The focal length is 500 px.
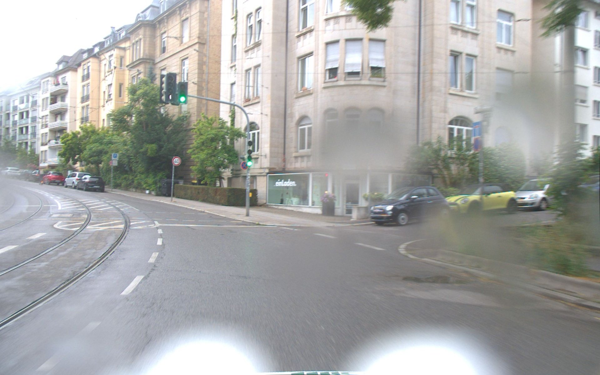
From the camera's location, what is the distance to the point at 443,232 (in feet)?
58.2

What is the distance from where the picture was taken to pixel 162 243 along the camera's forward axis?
13.9 metres

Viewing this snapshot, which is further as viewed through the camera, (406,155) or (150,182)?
(150,182)

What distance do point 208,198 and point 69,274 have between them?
25441mm

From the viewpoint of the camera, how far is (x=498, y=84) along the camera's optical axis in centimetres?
3352

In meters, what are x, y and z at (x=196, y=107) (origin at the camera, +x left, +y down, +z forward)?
(9.94, -6.71, 46.36)

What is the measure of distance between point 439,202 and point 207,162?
19.3 metres

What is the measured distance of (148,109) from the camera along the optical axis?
44462 mm

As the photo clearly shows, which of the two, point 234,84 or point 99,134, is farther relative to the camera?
point 99,134

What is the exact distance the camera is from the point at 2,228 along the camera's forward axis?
17.6m

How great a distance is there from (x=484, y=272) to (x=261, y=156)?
2552 centimetres

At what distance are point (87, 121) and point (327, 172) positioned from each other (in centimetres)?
5290

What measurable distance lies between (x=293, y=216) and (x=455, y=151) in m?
9.38

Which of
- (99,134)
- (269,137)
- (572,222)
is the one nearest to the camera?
(572,222)

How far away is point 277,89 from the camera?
3294cm

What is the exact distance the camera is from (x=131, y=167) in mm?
49569

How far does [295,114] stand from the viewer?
3222cm

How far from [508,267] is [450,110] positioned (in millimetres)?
21791

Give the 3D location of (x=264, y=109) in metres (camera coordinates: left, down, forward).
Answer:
(2.66, -4.75, 33.40)

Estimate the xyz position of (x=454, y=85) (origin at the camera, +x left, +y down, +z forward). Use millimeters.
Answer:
(-9966, -6320, 33689)

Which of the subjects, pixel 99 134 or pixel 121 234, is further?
pixel 99 134

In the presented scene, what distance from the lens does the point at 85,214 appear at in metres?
24.0

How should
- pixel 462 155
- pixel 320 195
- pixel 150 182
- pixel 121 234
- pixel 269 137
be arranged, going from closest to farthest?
pixel 121 234, pixel 462 155, pixel 320 195, pixel 269 137, pixel 150 182
